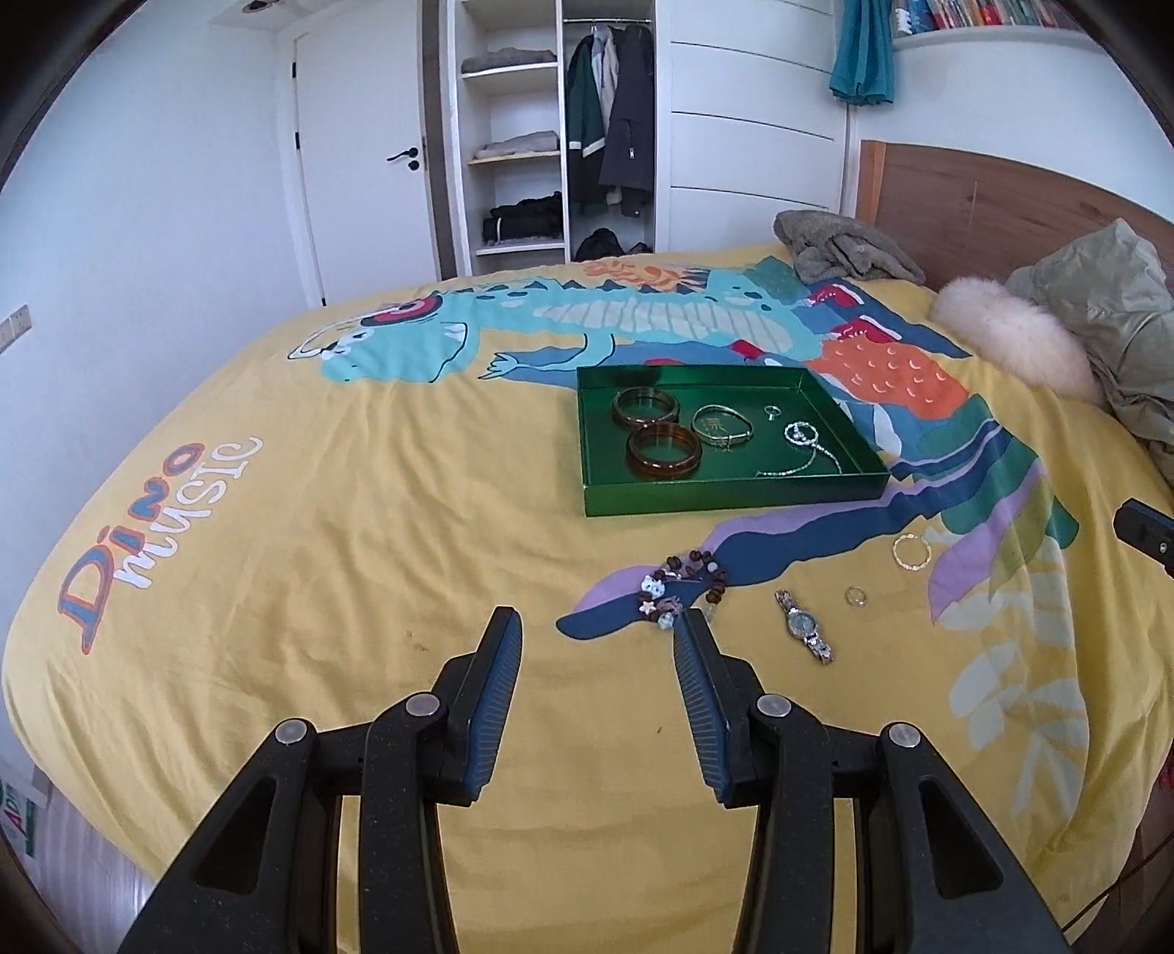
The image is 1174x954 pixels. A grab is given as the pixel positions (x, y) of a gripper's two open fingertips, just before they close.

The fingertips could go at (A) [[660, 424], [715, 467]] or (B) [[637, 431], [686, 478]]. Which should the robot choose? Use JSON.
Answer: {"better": "B", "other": "slips"}

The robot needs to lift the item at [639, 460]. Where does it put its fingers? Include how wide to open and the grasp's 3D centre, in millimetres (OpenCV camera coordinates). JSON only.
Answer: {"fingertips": [[618, 448], [708, 456]], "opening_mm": 90, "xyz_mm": [66, -47, 441]}

